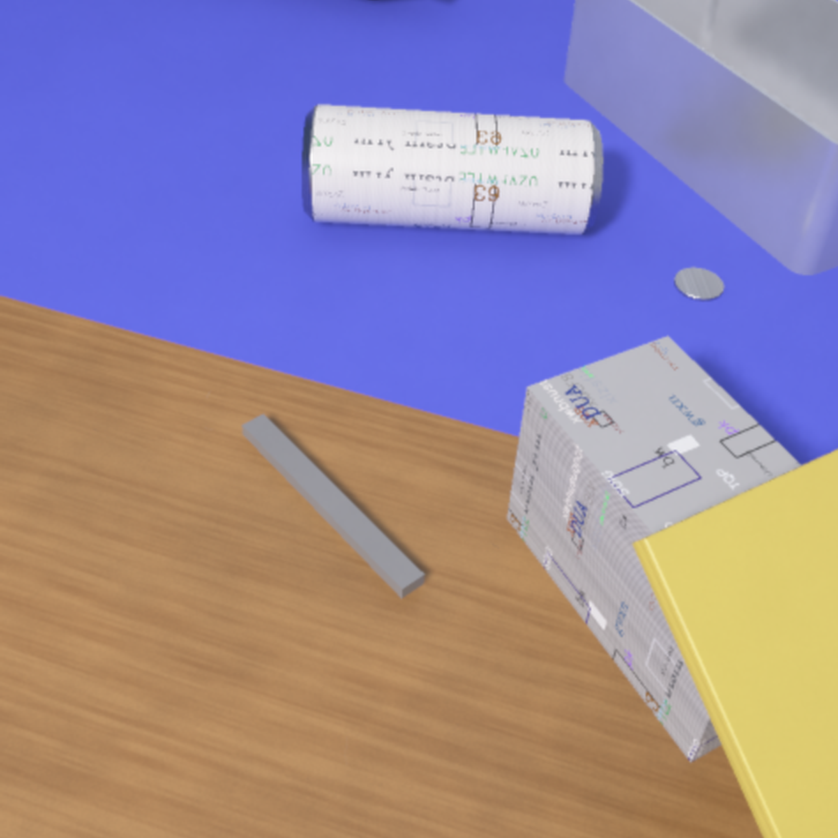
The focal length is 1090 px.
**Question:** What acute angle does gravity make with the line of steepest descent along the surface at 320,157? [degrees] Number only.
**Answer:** 38

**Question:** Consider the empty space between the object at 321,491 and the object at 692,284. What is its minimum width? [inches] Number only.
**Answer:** 7.6

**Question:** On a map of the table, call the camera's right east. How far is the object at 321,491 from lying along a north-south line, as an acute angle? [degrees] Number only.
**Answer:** 42

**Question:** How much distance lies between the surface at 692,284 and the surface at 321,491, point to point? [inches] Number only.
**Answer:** 8.1

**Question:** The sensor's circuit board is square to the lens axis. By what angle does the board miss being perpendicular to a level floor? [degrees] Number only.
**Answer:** 45

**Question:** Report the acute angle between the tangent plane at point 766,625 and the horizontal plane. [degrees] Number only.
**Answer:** 31

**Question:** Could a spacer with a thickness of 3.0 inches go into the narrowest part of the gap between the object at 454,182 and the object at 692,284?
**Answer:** No.

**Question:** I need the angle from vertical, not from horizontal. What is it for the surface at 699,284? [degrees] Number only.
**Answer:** 90

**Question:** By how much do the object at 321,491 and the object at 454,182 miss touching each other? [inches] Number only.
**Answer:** 4.6

